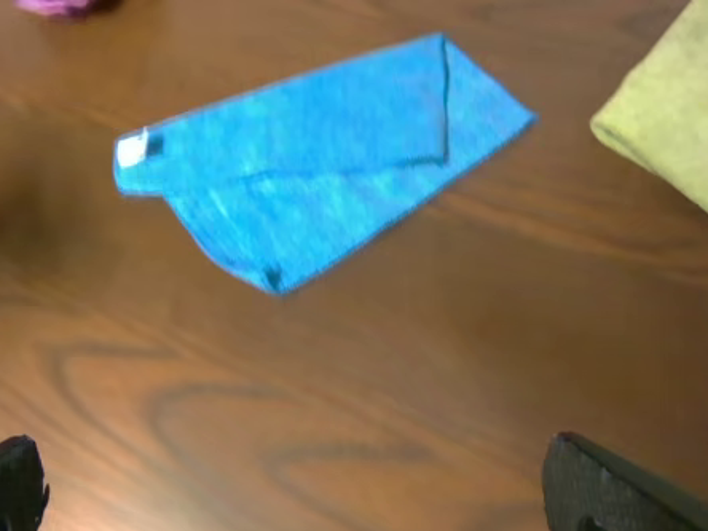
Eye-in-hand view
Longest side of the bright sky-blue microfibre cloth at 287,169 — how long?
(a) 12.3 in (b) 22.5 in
(a)
